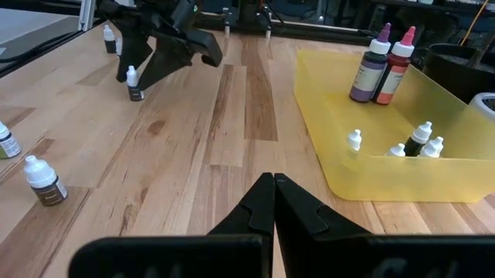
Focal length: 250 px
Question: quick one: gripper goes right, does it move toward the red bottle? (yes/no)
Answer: Yes.

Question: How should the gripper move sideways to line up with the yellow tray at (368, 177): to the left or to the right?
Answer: Right.

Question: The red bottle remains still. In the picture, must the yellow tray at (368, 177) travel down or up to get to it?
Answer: Up.

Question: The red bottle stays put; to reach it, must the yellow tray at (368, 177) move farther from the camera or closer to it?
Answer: Farther.

